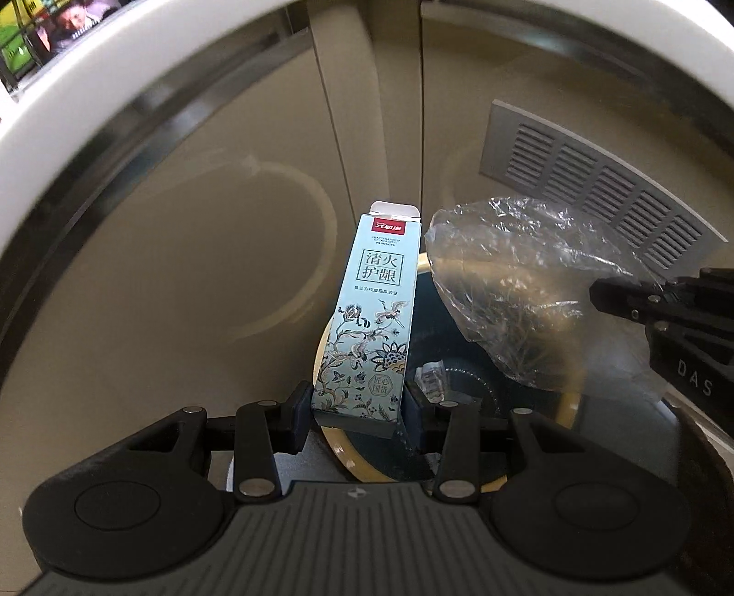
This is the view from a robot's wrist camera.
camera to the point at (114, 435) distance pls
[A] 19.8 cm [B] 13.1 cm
A
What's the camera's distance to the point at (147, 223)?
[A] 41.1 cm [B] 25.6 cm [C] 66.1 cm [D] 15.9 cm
D
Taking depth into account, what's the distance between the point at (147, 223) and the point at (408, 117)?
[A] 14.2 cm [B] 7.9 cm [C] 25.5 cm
C
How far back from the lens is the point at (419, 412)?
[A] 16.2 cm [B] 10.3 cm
B
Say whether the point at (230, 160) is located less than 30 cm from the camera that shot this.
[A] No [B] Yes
B
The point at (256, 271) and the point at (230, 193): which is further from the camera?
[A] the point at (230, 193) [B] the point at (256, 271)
B
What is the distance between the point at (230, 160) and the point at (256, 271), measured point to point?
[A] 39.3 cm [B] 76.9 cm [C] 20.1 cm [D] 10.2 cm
D
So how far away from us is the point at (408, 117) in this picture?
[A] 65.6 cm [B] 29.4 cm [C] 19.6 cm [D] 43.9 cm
B
